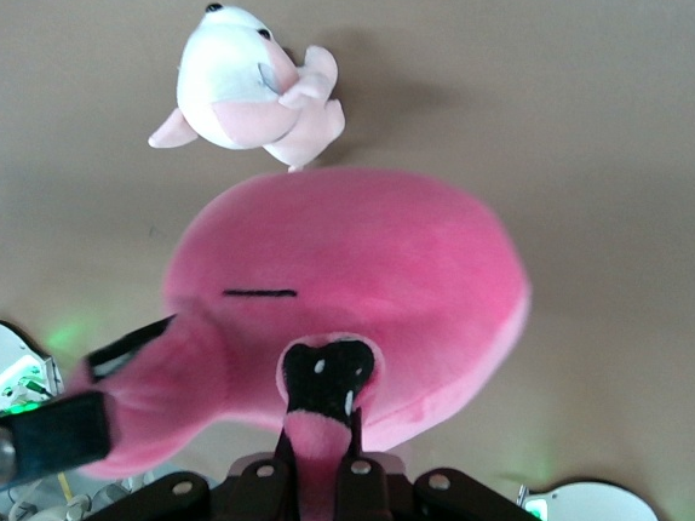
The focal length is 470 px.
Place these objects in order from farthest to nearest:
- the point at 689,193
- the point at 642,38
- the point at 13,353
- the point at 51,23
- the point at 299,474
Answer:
1. the point at 13,353
2. the point at 51,23
3. the point at 689,193
4. the point at 642,38
5. the point at 299,474

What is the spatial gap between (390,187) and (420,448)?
58.6 cm

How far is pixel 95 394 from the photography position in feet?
0.518

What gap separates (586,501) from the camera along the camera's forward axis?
23.48 inches

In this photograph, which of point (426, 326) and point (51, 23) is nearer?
point (426, 326)

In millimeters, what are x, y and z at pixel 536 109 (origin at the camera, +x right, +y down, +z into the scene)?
(184, -146, 450)

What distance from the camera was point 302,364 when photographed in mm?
153

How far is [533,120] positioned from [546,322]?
23.4cm

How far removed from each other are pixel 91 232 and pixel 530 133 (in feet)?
2.093

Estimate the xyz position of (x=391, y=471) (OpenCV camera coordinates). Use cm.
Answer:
(1.2, 5.6, 12.3)

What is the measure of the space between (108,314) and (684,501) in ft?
2.920

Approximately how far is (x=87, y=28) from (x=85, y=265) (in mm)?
366

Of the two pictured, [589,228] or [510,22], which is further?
[589,228]

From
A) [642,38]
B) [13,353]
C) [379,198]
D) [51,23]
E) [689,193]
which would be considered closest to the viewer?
[379,198]

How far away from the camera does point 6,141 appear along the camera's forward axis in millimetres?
698

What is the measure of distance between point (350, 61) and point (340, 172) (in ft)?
1.024

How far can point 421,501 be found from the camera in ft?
0.348

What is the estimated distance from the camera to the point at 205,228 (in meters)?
0.210

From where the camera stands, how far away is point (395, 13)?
0.454 meters

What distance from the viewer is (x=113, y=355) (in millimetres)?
171

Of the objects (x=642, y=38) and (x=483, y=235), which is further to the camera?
(x=642, y=38)

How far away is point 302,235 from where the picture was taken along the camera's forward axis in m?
0.198

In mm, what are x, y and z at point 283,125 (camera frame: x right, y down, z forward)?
(-55, -118, 409)
